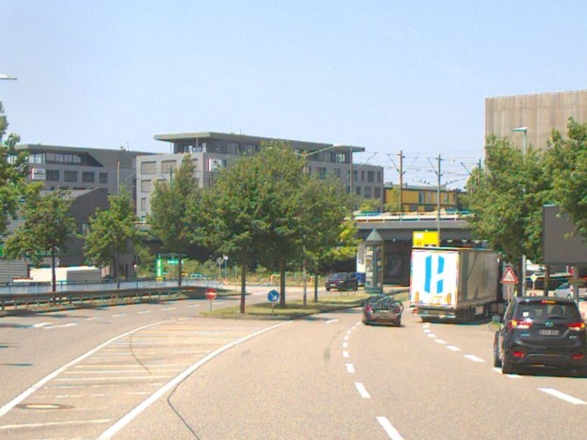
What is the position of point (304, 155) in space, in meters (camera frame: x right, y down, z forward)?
(0.64, -3.77, 76.46)

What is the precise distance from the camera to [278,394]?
18849 mm

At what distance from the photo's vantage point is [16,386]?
18837 millimetres

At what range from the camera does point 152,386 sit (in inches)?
778

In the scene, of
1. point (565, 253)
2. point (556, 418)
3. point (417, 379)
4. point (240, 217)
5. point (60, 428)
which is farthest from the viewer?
point (240, 217)

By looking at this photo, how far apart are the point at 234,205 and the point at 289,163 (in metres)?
13.1

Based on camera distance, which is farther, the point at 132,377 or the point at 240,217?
the point at 240,217

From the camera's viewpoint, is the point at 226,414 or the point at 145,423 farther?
the point at 226,414

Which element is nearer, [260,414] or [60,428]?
[60,428]

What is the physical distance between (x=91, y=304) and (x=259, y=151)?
15.4 metres

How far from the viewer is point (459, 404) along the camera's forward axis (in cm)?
1788

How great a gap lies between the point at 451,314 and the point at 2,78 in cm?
3005

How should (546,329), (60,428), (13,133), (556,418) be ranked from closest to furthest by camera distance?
(60,428) → (556,418) → (546,329) → (13,133)

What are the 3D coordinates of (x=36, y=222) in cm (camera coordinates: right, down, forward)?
(-1365, 10, 6507)

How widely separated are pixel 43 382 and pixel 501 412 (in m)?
7.55

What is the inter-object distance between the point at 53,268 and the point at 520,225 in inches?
1018

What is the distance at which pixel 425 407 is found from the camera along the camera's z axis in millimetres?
17154

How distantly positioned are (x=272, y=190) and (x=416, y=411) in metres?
45.3

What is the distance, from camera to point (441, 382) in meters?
22.1

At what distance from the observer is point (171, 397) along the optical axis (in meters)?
17.9

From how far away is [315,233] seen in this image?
7739cm

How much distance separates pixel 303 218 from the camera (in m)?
64.3

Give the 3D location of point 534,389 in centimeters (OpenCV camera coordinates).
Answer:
(413, 277, 2125)
